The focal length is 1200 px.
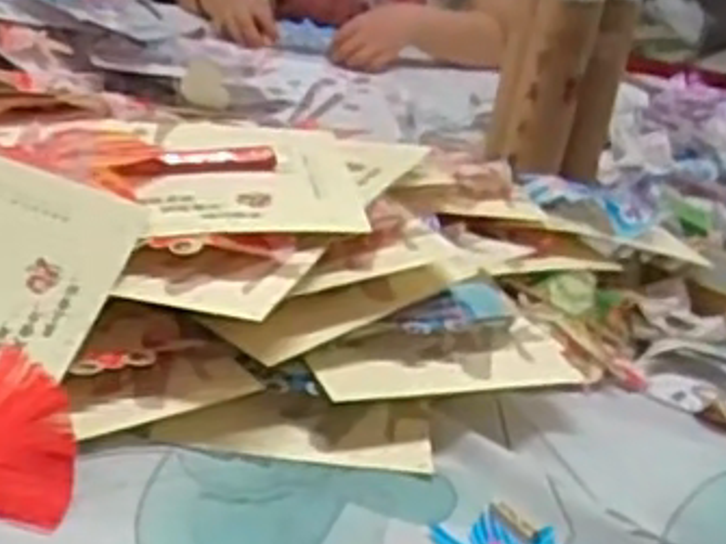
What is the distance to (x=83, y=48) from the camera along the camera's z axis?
4.139 feet

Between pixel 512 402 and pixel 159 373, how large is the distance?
24.1cm

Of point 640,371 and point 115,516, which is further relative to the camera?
point 640,371

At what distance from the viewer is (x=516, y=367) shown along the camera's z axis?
807 millimetres

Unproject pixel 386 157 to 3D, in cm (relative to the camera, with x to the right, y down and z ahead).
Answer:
(1.9, -9.1, 95.8)

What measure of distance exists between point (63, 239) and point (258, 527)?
0.762 feet

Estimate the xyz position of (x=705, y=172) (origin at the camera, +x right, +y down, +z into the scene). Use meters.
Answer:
(0.407, -0.120, 1.474)

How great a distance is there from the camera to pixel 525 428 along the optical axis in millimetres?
806

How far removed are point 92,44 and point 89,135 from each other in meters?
0.450

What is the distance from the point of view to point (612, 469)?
781 mm

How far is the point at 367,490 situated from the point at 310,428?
0.064m

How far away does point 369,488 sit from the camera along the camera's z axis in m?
0.722

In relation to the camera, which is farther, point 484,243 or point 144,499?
point 484,243

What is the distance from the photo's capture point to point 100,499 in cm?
65.9

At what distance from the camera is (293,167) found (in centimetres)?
88.5

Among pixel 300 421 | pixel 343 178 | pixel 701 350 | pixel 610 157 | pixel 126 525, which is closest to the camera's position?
pixel 126 525

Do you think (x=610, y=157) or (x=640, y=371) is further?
(x=610, y=157)

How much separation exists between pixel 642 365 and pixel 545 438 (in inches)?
7.03

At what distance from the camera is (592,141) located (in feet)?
3.933

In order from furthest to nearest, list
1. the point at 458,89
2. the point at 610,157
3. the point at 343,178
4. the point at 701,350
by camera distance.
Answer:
the point at 458,89, the point at 610,157, the point at 701,350, the point at 343,178

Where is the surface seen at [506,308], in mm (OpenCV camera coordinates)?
(102, 26, 876)

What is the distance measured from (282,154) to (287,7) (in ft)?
3.962

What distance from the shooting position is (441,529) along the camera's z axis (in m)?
0.693
